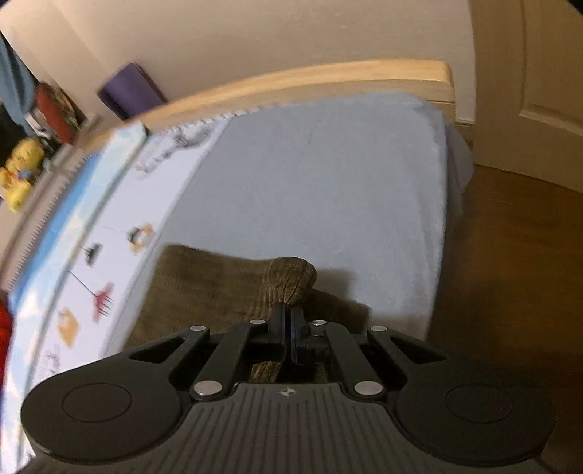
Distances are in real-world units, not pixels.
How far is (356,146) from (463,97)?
2.079 feet

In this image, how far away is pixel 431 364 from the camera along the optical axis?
0.204ft

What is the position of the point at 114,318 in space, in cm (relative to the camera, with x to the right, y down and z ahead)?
(-25.7, 10.5, 32.8)

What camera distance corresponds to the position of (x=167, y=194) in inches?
16.90

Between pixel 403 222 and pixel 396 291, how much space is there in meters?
0.07

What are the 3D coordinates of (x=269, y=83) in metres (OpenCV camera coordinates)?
(-0.038, -0.285, 0.422)

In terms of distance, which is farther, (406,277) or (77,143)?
(77,143)

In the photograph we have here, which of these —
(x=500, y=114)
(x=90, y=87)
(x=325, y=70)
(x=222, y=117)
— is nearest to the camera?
(x=325, y=70)

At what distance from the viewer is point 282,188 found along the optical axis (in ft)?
1.03

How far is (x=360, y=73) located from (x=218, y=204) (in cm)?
28.8

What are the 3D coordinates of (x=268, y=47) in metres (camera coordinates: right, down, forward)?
(-0.076, -0.650, 0.723)

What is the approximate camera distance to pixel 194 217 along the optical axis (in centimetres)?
35.8

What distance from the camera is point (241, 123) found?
1.475ft

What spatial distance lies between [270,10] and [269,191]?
70.1 cm

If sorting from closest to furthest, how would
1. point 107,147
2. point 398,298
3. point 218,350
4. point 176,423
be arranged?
1. point 176,423
2. point 218,350
3. point 398,298
4. point 107,147

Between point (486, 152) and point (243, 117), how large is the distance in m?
0.82

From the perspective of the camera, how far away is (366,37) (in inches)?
23.14

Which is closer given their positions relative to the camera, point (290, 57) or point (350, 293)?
point (350, 293)

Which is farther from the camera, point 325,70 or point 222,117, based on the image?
point 222,117

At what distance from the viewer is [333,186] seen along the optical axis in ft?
0.94

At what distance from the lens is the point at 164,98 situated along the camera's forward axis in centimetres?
108.5

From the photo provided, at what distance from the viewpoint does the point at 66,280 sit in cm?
47.0

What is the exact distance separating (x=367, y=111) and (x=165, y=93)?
3.730 feet
